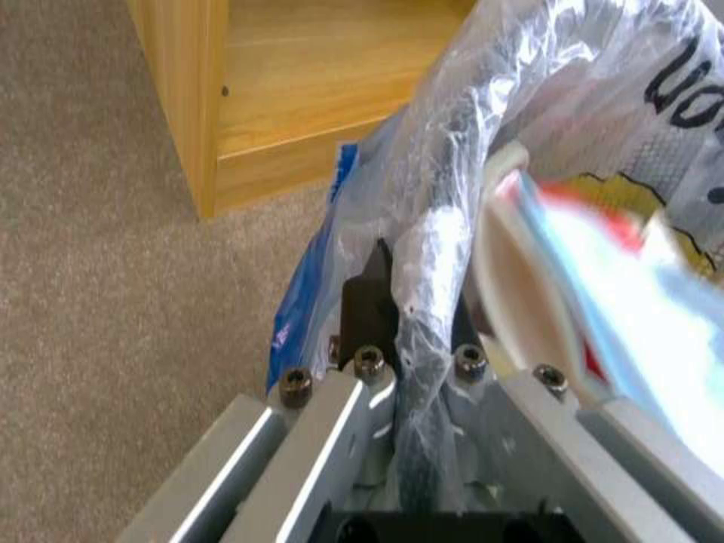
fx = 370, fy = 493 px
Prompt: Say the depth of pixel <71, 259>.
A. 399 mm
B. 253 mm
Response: A

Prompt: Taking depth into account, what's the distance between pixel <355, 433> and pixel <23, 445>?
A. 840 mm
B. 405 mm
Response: B

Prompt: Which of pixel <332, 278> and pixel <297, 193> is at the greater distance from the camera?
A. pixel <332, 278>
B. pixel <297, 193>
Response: B

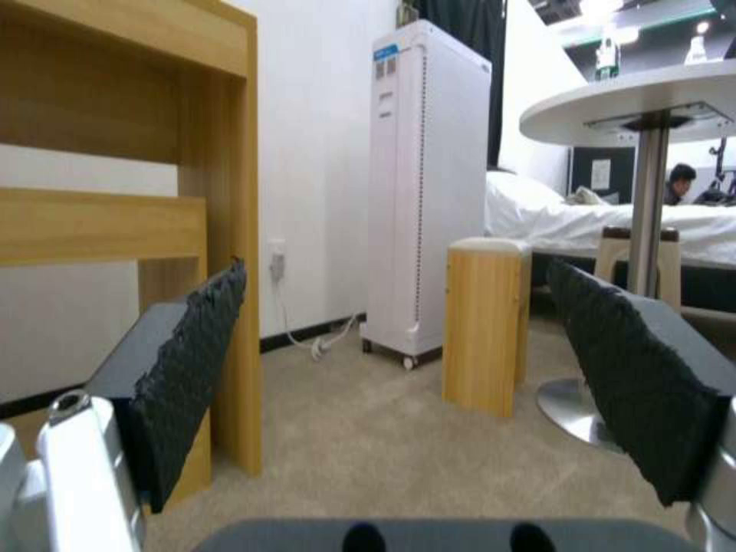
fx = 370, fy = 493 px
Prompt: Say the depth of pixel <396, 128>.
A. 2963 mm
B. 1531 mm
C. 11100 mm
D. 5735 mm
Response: B

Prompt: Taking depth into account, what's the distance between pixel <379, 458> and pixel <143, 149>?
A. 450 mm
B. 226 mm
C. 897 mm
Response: C

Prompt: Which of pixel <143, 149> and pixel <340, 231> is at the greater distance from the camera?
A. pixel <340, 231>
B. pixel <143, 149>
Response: A

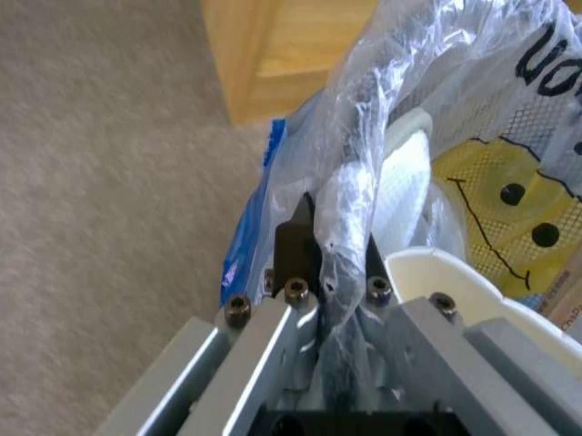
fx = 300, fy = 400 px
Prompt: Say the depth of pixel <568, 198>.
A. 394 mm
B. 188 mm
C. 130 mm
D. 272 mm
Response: B

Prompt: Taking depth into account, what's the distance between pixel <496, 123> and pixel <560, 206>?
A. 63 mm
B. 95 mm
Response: A

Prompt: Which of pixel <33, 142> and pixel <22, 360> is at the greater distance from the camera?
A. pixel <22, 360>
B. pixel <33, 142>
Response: B

